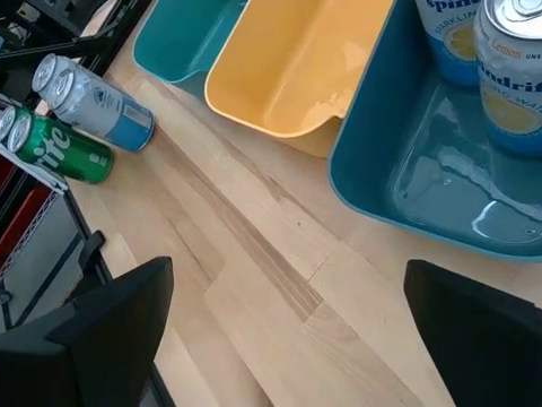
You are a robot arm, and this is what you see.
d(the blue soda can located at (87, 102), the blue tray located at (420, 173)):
36.6 centimetres
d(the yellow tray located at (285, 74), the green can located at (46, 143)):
30.9 centimetres
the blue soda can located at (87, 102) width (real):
6.3 centimetres
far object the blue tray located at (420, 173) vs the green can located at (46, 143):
the green can
